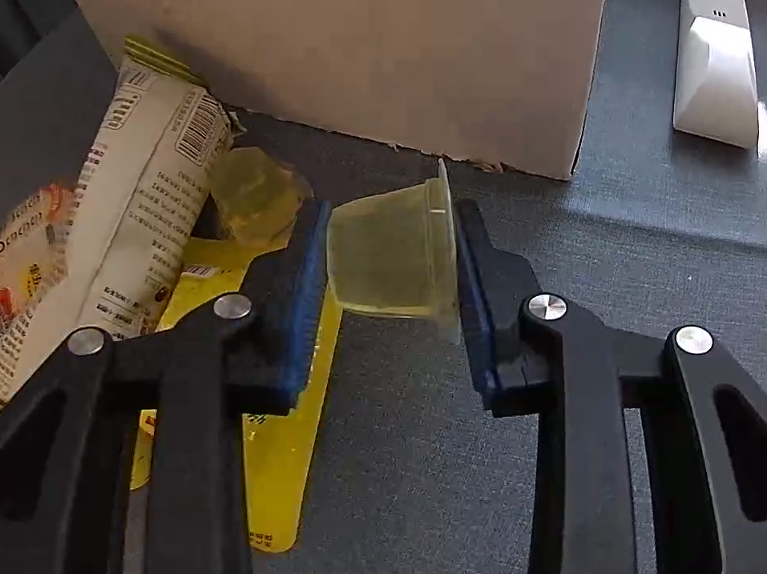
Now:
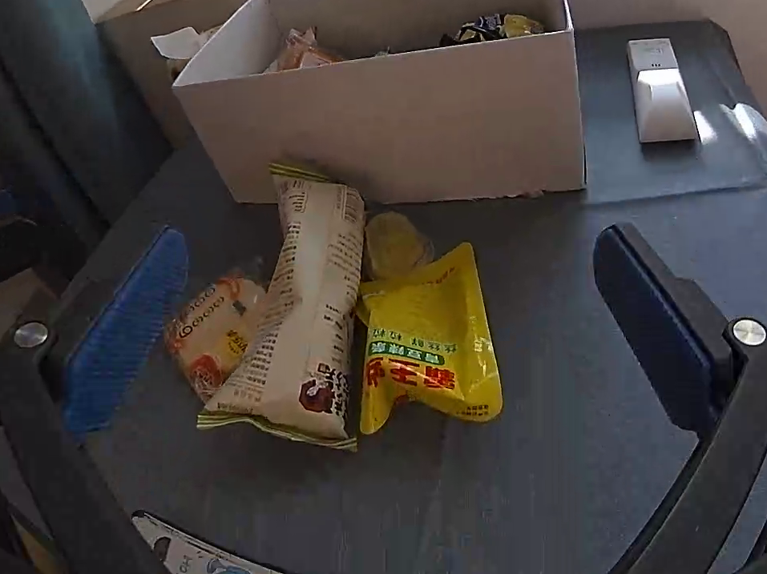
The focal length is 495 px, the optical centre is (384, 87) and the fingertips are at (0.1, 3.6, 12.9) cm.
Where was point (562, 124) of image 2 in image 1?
[563, 65]
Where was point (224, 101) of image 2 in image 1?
out of view
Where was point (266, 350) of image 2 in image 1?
[25, 322]
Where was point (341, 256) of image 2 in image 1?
[153, 210]
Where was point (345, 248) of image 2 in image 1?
[165, 197]
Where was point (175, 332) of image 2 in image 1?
out of view
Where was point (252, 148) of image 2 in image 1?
[122, 13]
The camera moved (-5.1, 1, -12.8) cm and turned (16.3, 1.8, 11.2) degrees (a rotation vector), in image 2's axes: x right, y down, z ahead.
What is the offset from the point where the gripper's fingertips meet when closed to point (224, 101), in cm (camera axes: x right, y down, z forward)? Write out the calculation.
In image 1: out of view, so can't triangulate
Depth ≈ 33.6 cm
Right of the camera ≈ -11.3 cm
Down from the camera ≈ 1.0 cm
Offset = (right, down, depth) - fingertips = (-11.3, 1.0, 33.6) - (0.1, 3.6, 12.9) = (-11.4, -2.6, 20.7) cm
If I closed now, would that point be between the fingertips? no
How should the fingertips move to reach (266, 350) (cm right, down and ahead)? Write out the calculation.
In image 1: (25, 322)
Lens distortion: too large to triangulate
Depth ≈ 21.2 cm
Right of the camera ≈ -5.8 cm
Down from the camera ≈ 12.8 cm
Offset = (right, down, depth) - fingertips = (-5.8, 12.8, 21.2) - (0.1, 3.6, 12.9) = (-5.9, 9.2, 8.3) cm
If I closed now, would that point be between the fingertips? no
